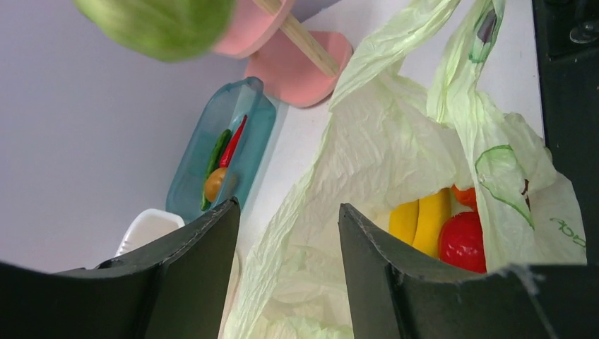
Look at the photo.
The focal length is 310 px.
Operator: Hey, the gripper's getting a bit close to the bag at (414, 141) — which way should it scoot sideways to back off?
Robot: Left.
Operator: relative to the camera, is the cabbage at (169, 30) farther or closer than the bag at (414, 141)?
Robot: Closer.
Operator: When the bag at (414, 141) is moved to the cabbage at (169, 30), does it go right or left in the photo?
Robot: Left.
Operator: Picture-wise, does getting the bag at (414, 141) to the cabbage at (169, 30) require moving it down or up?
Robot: Up.
